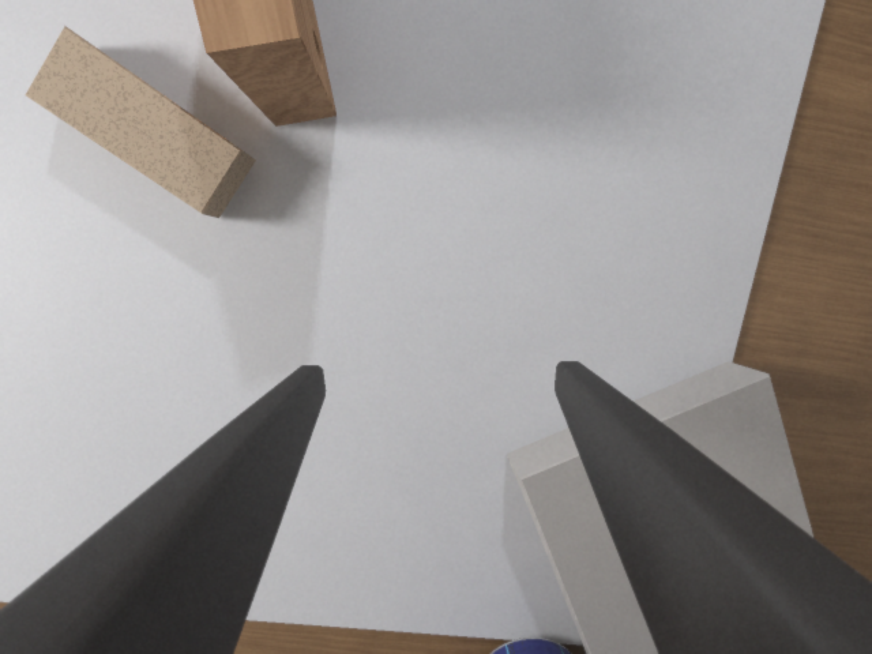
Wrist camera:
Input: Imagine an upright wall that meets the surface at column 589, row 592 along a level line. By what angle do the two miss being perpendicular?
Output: About 0°.
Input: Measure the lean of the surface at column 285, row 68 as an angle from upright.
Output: About 0°.
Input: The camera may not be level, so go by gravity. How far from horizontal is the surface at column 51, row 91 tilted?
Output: About 0°.
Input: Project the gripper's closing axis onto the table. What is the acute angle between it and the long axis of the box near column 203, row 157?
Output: About 36°.
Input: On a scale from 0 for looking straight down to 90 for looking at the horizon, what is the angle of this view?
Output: About 9°.
